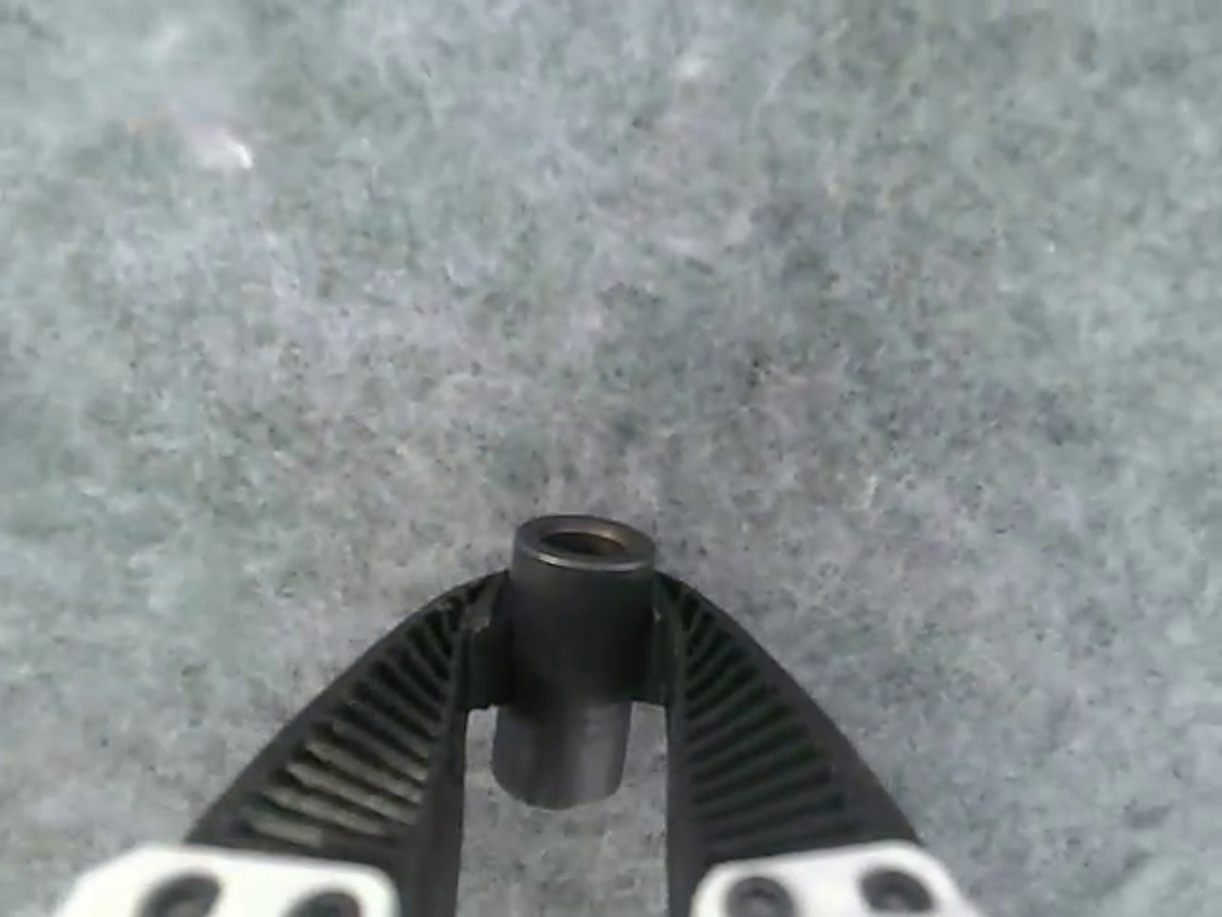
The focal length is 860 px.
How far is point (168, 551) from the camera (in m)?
0.118
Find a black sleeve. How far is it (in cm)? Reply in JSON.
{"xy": [568, 661], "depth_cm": 10.6}
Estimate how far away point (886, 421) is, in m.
0.124
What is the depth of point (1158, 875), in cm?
13.7
